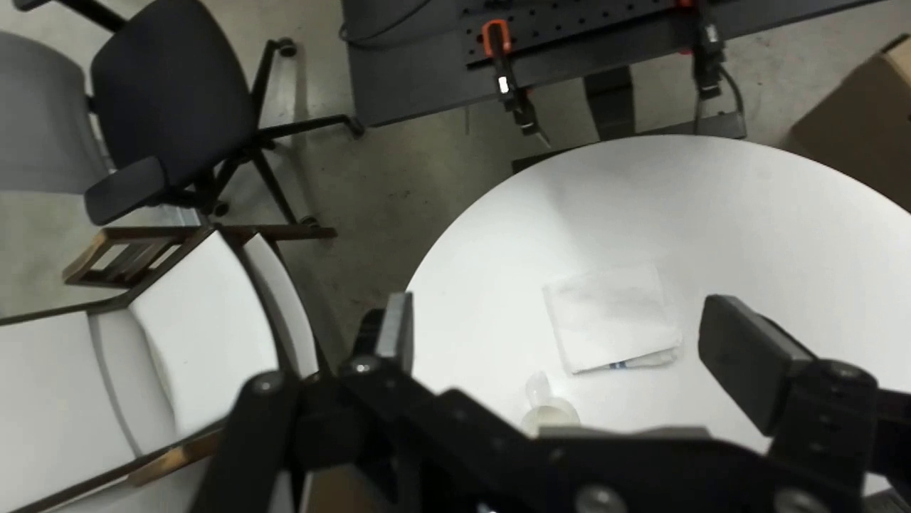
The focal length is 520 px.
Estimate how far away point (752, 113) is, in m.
1.63
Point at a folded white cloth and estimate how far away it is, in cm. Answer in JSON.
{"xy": [613, 318], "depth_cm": 84.6}
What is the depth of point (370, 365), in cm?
11.5
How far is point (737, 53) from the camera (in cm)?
165.2
